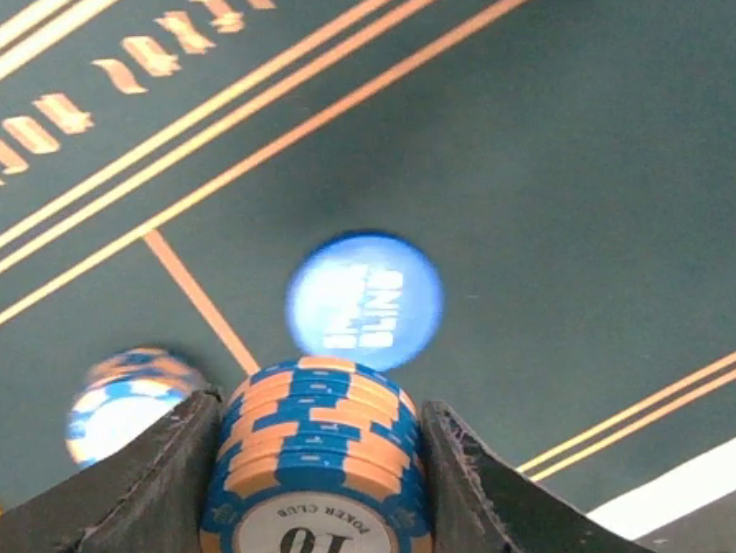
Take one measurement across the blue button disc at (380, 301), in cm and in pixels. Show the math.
Actual size ≈ 5.0 cm
Edges: (292, 282), (440, 315)
Apparent size = √((440 - 292)² + (315 - 282)²) = 152 px
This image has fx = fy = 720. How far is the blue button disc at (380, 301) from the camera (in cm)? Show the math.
Distance from the camera = focal length · actual size / apparent size = 720 · 5.0 / 152 = 23.7 cm
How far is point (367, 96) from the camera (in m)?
0.206
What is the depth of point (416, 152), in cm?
21.5
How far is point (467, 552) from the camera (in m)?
0.085
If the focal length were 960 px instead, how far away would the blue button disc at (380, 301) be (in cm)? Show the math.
Distance from the camera = focal length · actual size / apparent size = 960 · 5.0 / 152 = 31.6 cm
